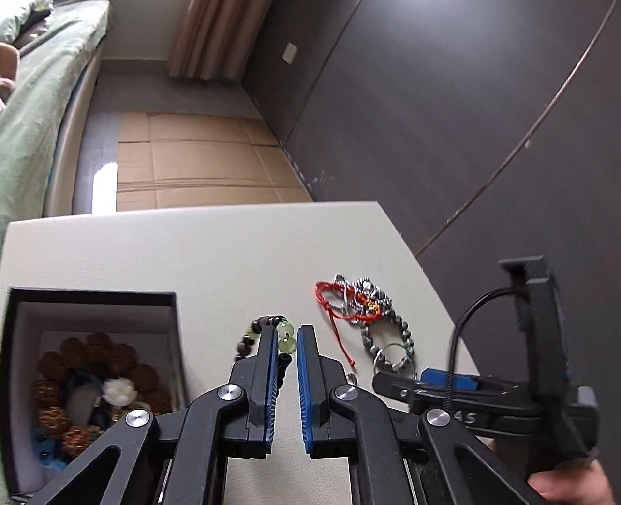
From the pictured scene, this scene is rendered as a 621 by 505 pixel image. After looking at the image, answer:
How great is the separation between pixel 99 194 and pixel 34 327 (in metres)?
0.78

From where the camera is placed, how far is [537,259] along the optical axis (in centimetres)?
13.6

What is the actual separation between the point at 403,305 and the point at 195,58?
4.910ft

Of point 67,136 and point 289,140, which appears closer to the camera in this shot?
point 67,136

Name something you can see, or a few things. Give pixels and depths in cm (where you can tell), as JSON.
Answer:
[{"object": "dark wardrobe", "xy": [477, 90], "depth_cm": 55.2}, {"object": "open black jewelry box", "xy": [88, 298], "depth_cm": 12.8}, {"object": "white table", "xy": [204, 249], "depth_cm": 24.7}, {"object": "white flower charm", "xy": [117, 392], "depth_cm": 12.2}, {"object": "floor", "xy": [196, 153], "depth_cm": 100.2}, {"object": "black-and-green beaded bracelet", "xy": [287, 343]}]

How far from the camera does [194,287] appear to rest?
22.2 cm

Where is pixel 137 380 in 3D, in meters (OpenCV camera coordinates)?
(-0.096, 0.072, 0.136)

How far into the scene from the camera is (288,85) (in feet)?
3.82

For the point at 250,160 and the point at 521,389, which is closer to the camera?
the point at 521,389

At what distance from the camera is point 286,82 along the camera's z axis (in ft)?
3.85

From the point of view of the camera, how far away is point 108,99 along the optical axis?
3.231 ft

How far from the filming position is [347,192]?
3.168 feet

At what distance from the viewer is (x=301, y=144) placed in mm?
1142

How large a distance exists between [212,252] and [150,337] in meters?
0.10

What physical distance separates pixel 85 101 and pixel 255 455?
107.3 centimetres

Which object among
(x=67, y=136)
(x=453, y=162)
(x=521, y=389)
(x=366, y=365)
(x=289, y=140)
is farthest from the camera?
(x=289, y=140)

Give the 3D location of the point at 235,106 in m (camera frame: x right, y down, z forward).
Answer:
(-0.365, -0.739, 1.346)

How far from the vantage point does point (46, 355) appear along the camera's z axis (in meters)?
0.11
